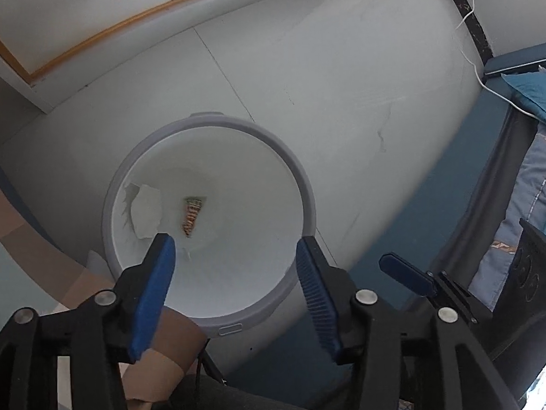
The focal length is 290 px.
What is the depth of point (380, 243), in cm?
55.0
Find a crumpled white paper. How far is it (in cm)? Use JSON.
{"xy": [146, 210], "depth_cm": 41.4}
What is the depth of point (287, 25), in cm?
54.8
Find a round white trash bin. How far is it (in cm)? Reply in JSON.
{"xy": [295, 176], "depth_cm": 27.9}
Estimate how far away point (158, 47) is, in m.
0.47
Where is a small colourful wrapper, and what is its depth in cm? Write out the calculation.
Location: (192, 215)
Endpoints: (190, 235), (194, 196)
Size in pixels = sqrt((194 - 190)^2 + (235 - 196)^2) = 39 px
Actual size: about 6.1 cm
Depth = focal length * actual size / size in pixels = 290 * 6.1 / 39 = 45.4 cm
